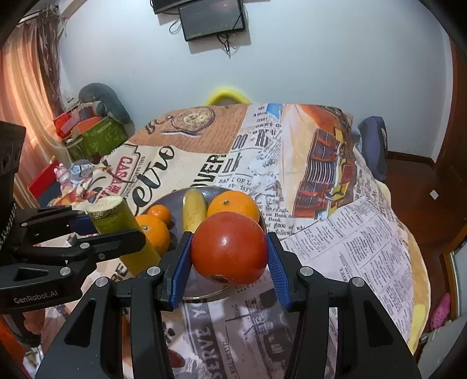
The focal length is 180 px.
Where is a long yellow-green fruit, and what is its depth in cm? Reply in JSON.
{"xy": [111, 215], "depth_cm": 11.0}
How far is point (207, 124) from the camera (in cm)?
48.6
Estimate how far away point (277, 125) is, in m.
0.40
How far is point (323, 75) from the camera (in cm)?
87.5
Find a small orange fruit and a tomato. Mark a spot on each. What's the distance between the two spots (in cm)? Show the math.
Small orange fruit: at (235, 201), depth ~ 21.7 cm
Tomato: at (229, 246), depth ~ 9.2 cm
Gap in the image plane ~ 2.0 cm
Depth gap = 21.7 - 9.2 = 12.5 cm
Distance = sqrt(gap in the image plane**2 + depth gap**2) = sqrt(2.0**2 + 12.5**2) = 12.7 cm
